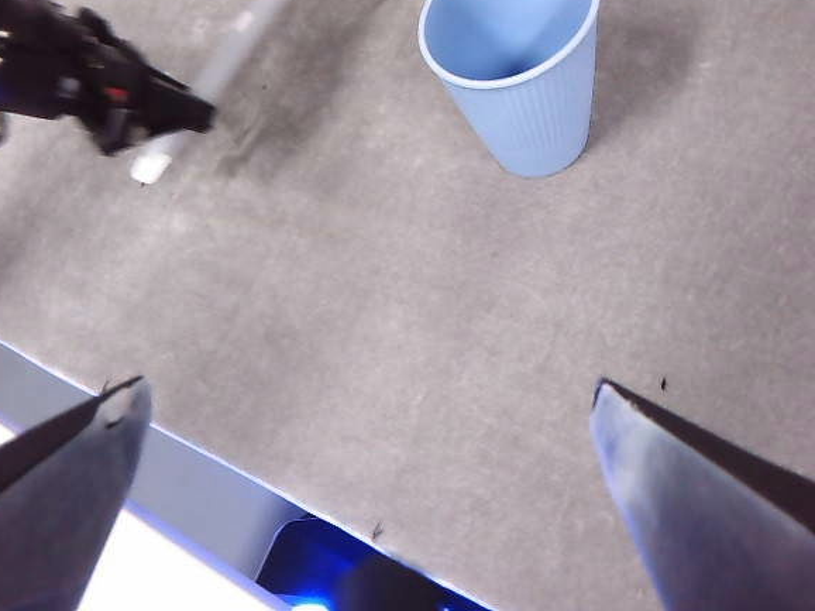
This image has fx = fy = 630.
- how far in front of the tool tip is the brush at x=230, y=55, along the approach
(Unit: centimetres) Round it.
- It's 42cm.
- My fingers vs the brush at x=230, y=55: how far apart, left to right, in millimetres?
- It's 114mm to the left.
